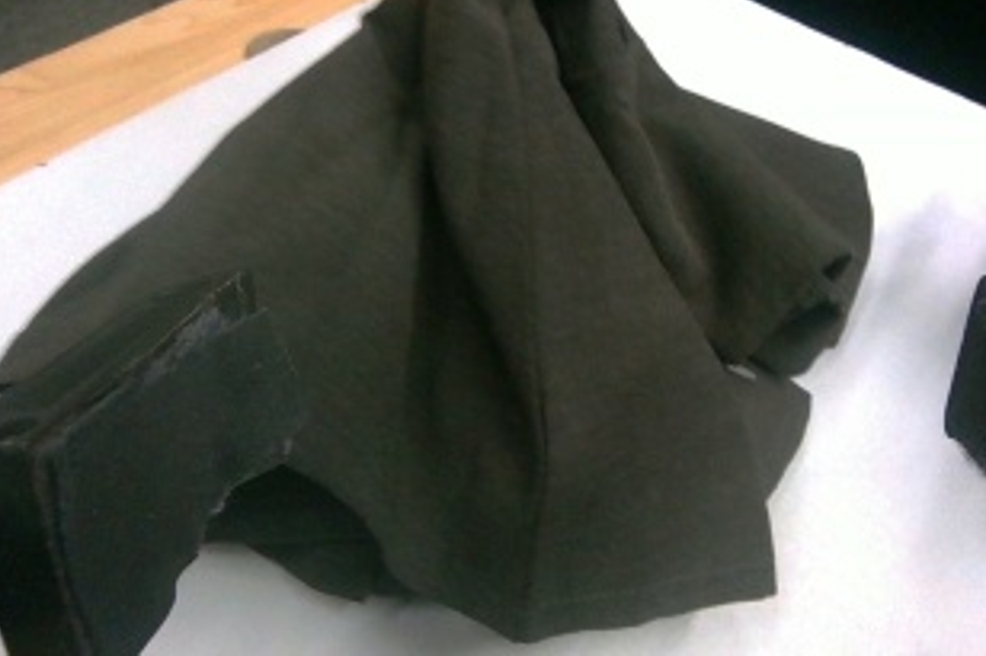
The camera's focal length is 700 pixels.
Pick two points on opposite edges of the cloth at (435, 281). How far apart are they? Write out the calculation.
True span ≈ 21.7 cm
Opposite edges: (247, 119), (773, 573)
Span in the image = √((773 − 247)² + (573 − 119)²) = 695 px
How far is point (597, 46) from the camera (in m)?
0.23
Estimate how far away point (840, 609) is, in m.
0.24
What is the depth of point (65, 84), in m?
0.37
